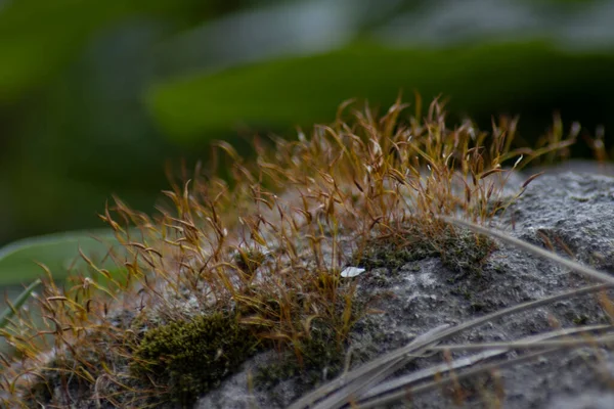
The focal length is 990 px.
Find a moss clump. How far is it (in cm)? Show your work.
Position in the image: (427, 246)
Edge pixels: (354, 254), (494, 246)
Span in the image = √((494 - 354)² + (254 - 246)²) = 140 px
True span ≈ 2.5 cm
Distance from the camera = focal length × true span / span in the image = 990 × 2.5 / 140 = 17.7 cm
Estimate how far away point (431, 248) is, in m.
0.176
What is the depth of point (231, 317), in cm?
16.9
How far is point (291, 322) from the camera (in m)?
0.162
